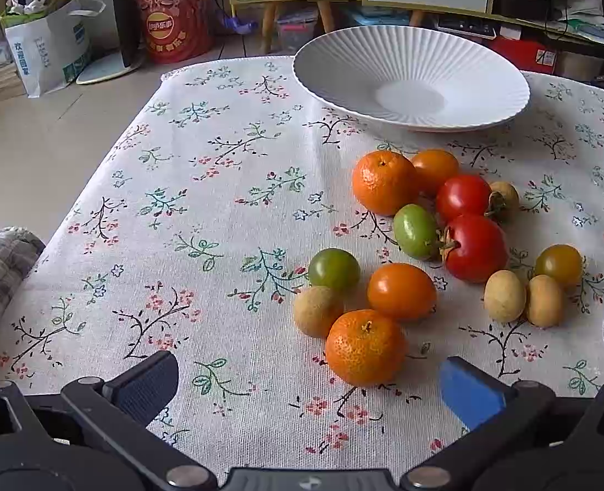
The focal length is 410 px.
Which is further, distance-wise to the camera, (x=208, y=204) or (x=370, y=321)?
(x=208, y=204)

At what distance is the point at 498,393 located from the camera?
0.092 meters

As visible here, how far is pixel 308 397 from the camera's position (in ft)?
0.609

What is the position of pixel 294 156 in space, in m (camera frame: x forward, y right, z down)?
(0.307, -0.006, -0.067)

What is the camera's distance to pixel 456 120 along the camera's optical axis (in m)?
0.305

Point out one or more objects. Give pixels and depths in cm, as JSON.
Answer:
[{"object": "empty white bowl", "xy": [497, 79], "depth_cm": 32.6}]

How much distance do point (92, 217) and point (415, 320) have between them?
239 mm

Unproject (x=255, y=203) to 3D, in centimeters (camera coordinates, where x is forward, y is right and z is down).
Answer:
(27.6, -3.1, -2.8)

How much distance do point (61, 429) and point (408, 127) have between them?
0.826 ft

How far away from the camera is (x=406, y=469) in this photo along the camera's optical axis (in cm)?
15.6

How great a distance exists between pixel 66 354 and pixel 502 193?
285 millimetres

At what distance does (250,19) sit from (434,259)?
119.2cm

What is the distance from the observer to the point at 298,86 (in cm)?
38.1

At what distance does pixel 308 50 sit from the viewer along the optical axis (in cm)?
35.2

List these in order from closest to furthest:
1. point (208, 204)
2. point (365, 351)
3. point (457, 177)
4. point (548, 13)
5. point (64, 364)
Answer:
point (365, 351) → point (64, 364) → point (457, 177) → point (208, 204) → point (548, 13)

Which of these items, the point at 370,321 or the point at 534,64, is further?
the point at 534,64

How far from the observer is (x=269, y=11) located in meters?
1.096

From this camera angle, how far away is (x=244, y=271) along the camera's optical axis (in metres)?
0.237
